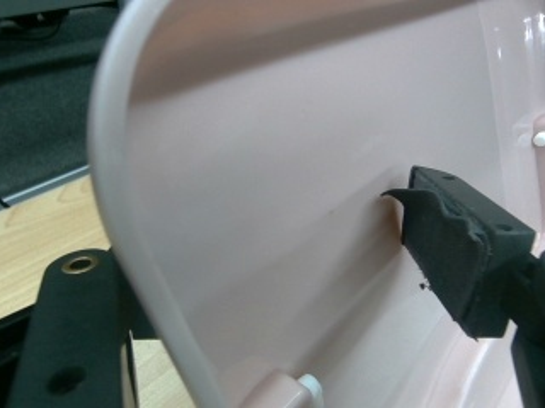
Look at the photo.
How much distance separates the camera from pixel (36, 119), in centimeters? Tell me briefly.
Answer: The estimated depth of pixel (36, 119) from the camera is 132 cm.
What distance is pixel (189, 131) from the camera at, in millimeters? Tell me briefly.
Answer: Pixel (189, 131) lies at roughly 87 mm from the camera.
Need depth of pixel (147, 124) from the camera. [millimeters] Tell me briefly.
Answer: Pixel (147, 124) has a depth from the camera of 81 mm.
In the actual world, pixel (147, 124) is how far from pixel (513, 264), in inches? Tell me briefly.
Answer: The distance of pixel (147, 124) from pixel (513, 264) is about 3 in.
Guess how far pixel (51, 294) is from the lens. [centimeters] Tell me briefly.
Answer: In camera coordinates, pixel (51, 294) has a depth of 7 cm.
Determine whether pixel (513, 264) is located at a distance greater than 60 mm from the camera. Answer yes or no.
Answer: yes
